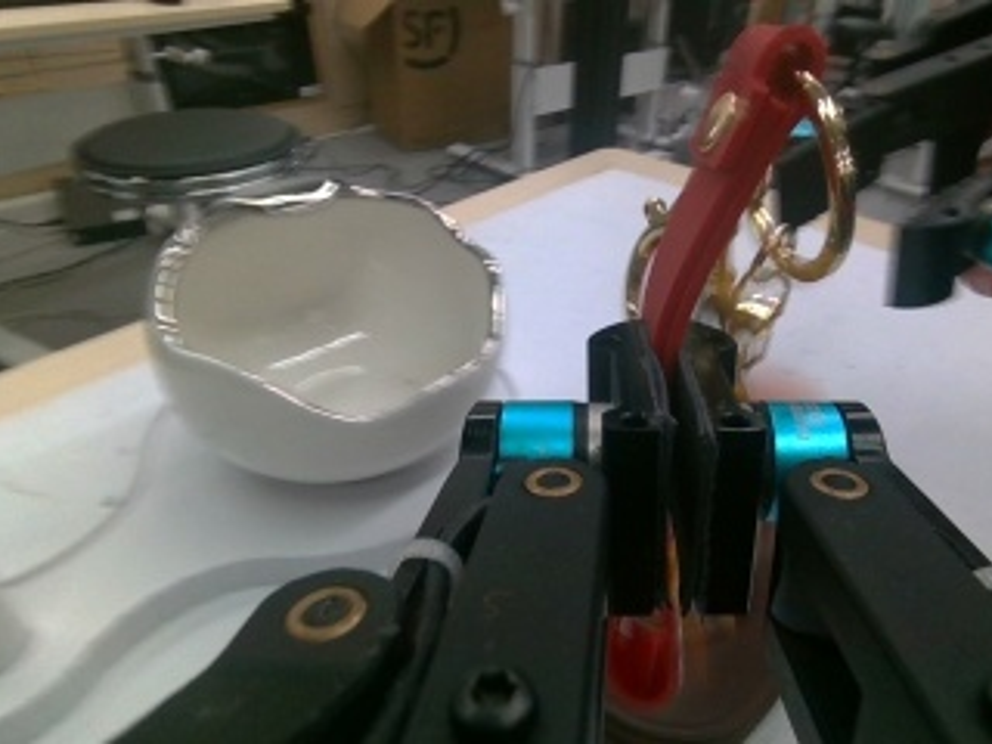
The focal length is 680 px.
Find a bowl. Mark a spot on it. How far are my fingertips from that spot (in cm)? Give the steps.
Where the fingertips would meet: pixel (653, 416), depth ≈ 11.4 cm
Bowl: pixel (323, 323), depth ≈ 31.7 cm
Ahead = object depth − fingertip depth = 31.7 − 11.4 = 20.3 cm
Right of the fingertips ≈ -13.8 cm
Down from the fingertips ≈ -3.0 cm
Straight-line distance = √(ahead² + right² + down²) = √(20.3² + (-13.8)² + (-3.0)²) = 24.7 cm
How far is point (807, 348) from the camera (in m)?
0.427
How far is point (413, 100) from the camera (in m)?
2.473
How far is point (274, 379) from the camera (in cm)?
29.9
